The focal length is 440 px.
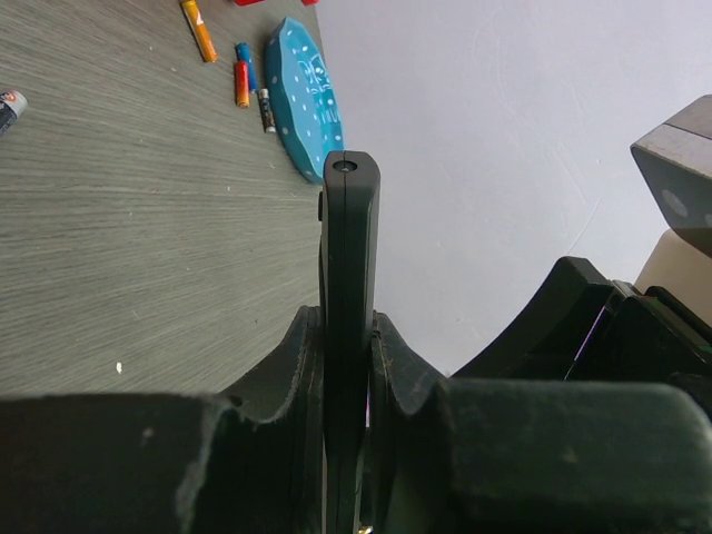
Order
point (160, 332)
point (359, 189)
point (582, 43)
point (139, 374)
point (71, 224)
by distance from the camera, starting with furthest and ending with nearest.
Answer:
point (582, 43) → point (160, 332) → point (139, 374) → point (71, 224) → point (359, 189)

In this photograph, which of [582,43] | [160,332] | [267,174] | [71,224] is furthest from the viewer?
[582,43]

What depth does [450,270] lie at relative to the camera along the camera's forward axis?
72.9 cm

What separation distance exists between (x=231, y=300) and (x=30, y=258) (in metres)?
0.152

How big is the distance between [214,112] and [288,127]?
11.4 cm

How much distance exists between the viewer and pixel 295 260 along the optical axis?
0.451 meters

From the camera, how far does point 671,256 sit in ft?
0.482

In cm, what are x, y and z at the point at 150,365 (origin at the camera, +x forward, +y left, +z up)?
(23.7, 11.3, -5.2)

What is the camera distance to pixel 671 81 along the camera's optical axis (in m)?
0.627

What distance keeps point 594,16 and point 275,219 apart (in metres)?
0.585

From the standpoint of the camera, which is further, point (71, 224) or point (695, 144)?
point (71, 224)

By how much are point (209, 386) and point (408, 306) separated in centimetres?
50.5

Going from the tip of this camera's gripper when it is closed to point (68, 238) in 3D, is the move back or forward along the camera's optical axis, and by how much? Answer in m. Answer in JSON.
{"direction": "forward", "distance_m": 0.051}

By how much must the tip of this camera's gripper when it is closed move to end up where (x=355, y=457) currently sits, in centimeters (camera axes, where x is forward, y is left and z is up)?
(-2.5, -0.3, -3.5)

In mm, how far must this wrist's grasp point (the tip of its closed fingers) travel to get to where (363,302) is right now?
49

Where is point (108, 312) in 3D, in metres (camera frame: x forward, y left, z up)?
(0.216, 0.124, -0.021)

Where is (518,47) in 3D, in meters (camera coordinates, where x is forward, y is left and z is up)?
(0.668, -0.250, 0.343)

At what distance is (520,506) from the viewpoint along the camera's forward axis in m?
0.029

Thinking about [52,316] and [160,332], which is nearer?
[52,316]

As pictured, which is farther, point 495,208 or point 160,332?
point 495,208

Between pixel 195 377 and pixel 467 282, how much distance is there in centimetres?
54.0

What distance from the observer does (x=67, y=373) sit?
7.45 inches

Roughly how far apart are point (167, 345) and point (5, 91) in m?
0.143

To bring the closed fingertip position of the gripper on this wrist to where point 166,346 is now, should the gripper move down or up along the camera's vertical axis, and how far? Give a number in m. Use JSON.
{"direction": "down", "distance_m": 0.026}

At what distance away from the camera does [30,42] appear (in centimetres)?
19.8

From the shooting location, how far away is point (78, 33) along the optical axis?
0.739ft

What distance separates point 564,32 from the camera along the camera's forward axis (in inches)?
25.69
